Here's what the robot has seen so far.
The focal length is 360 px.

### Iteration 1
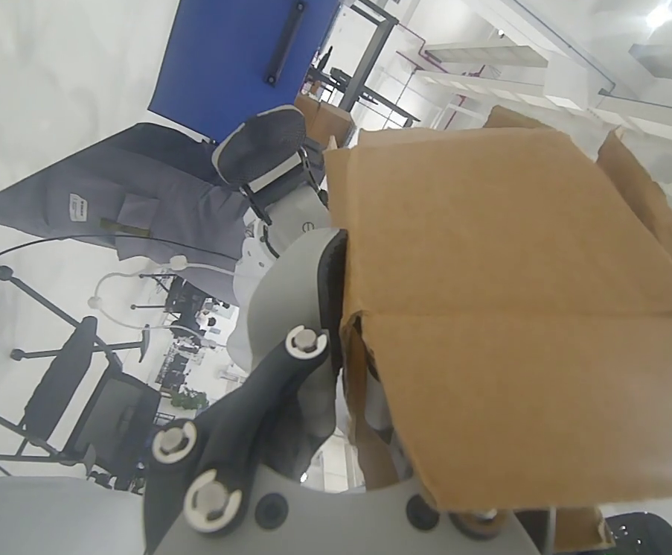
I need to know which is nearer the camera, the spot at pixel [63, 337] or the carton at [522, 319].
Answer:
the carton at [522, 319]
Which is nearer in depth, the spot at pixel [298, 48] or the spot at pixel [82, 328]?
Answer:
the spot at pixel [298, 48]

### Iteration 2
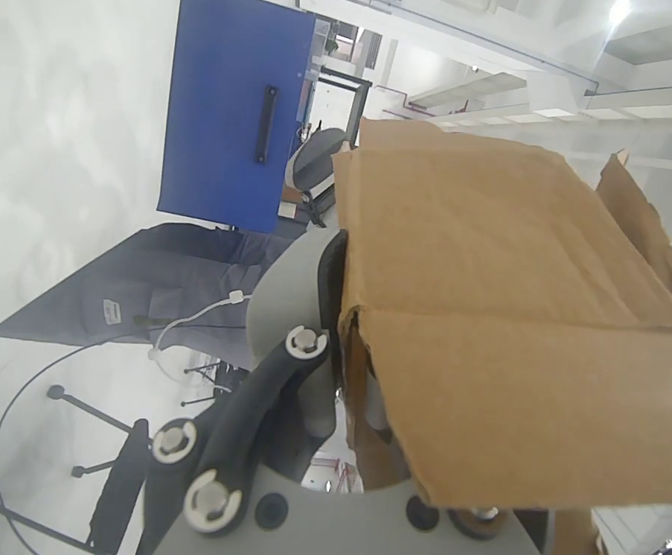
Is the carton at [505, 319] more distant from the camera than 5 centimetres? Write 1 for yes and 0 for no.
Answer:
1
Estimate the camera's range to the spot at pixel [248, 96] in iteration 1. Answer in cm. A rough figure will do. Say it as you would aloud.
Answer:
sixty-one centimetres
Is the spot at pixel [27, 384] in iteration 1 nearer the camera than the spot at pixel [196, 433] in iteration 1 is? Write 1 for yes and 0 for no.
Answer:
0

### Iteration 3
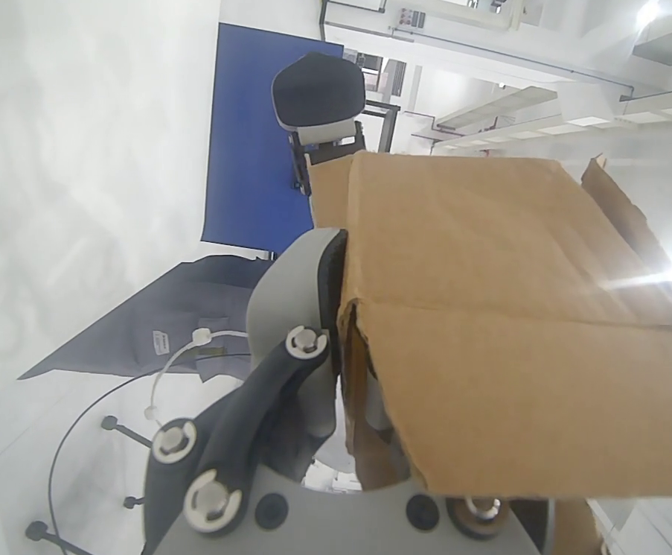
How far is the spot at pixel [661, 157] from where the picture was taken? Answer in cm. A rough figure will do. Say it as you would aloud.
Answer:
four hundred eighty-four centimetres
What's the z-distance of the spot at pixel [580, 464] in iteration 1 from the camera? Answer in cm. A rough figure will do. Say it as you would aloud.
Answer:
six centimetres
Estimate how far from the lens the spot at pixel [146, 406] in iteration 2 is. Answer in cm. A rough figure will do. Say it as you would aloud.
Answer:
two hundred eighty-three centimetres
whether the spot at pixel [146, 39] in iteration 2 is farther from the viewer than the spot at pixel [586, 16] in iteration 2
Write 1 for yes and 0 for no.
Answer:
0
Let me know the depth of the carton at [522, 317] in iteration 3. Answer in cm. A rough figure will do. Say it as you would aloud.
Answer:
eight centimetres
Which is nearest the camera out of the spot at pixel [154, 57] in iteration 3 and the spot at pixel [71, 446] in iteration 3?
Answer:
the spot at pixel [154, 57] in iteration 3
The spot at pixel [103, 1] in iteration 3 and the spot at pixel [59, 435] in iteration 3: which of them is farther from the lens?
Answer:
the spot at pixel [59, 435] in iteration 3
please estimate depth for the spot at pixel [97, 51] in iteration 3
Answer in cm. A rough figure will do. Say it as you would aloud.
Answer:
twenty-eight centimetres
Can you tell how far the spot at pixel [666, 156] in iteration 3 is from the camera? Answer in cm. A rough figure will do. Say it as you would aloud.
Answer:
four hundred seventy-six centimetres
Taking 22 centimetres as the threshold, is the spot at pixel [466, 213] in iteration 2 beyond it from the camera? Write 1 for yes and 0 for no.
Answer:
0
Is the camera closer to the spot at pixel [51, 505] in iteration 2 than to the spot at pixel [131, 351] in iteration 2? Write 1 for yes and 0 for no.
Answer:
1
